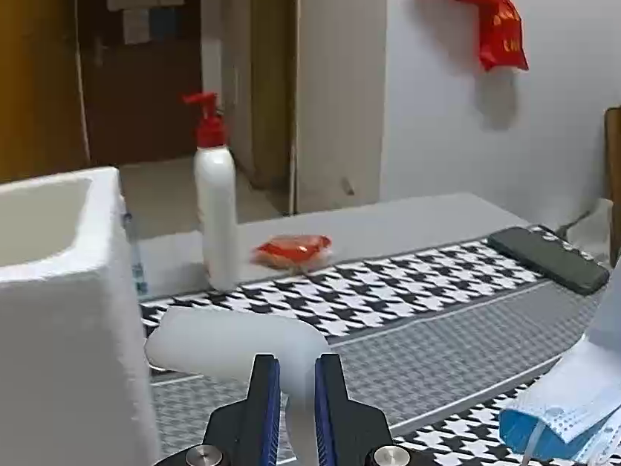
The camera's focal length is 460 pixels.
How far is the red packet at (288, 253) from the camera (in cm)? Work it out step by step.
True size ≈ 8.8 cm
Opposite edges: (252, 253), (329, 253)
Size in the image = 329 − 252 = 77 px
Depth = focal length × true size / size in the image = 460 × 8.8 / 77 = 52.6 cm
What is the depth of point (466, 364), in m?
0.362
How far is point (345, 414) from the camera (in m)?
0.096
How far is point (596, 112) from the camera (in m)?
1.836
